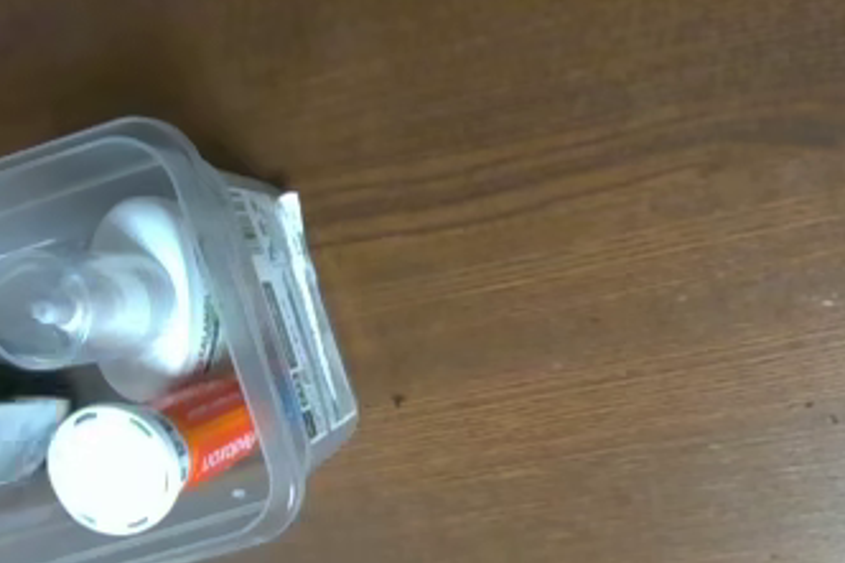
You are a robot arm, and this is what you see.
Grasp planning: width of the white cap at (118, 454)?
About 3.5 cm across.
